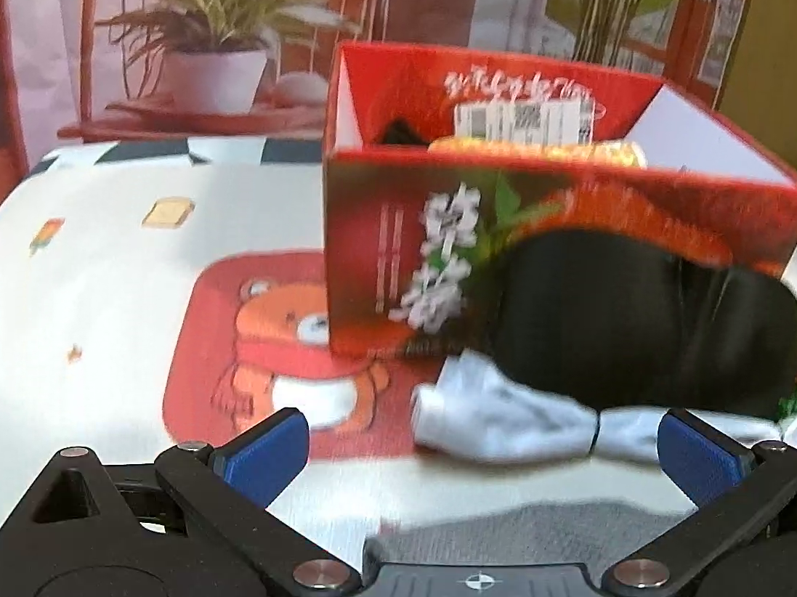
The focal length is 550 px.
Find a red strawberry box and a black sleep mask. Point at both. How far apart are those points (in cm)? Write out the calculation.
Red strawberry box: pixel (420, 222), depth ≈ 26.5 cm
Black sleep mask: pixel (606, 320), depth ≈ 27.9 cm
Gap in the image plane ≈ 10.7 cm
Depth gap = 27.9 - 26.5 = 1.4 cm
Straight-line distance = sqrt(gap in the image plane^2 + depth gap^2) = sqrt(10.7^2 + 1.4^2) = 10.8 cm
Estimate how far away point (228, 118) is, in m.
0.66
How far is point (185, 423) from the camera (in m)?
0.25
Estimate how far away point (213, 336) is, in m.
0.31
